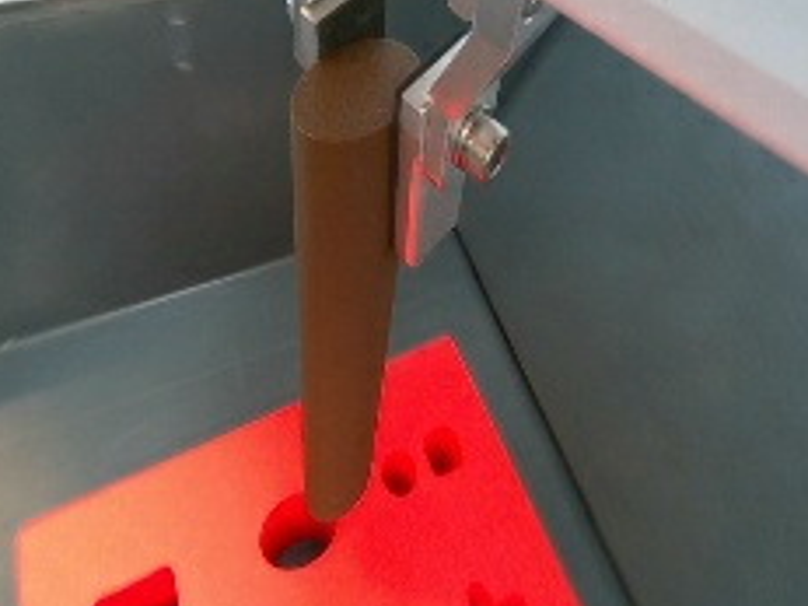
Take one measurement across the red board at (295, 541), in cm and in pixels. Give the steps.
Physical span ≈ 24.4 cm
Edge pixels: (19, 541), (547, 541)
Span in the image = 547 - 19 = 528 px
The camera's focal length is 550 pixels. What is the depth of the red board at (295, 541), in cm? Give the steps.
Distance = focal length * physical span / span in the image = 550 * 24.4 / 528 = 25.4 cm
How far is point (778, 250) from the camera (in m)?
0.273
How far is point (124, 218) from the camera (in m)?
0.340
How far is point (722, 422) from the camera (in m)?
0.277
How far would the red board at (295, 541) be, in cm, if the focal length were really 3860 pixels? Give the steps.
Distance = focal length * physical span / span in the image = 3860 * 24.4 / 528 = 178.4 cm
